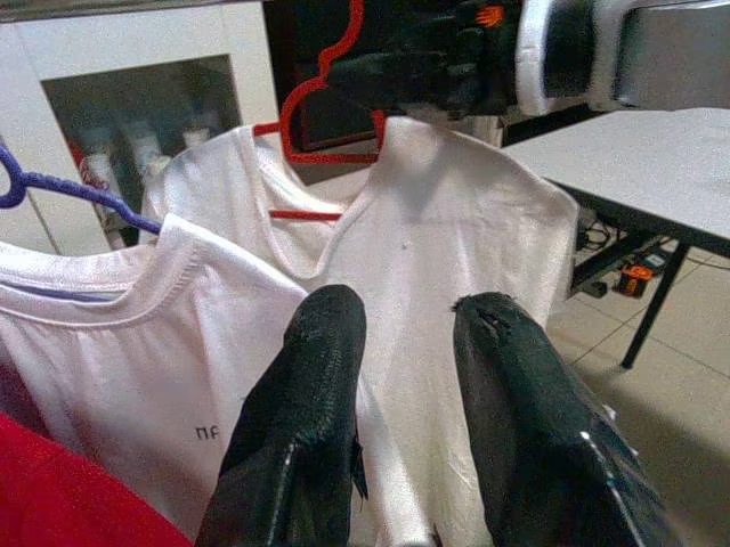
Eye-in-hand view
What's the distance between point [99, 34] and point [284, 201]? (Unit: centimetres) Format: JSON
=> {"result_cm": 40.3}
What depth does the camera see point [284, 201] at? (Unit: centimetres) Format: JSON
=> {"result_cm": 38.0}
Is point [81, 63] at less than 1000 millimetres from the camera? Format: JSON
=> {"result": true}
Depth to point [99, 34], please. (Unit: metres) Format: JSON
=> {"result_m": 0.569}
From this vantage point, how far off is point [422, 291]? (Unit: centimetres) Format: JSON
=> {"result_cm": 40.0}
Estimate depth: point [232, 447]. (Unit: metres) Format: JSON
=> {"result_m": 0.064}
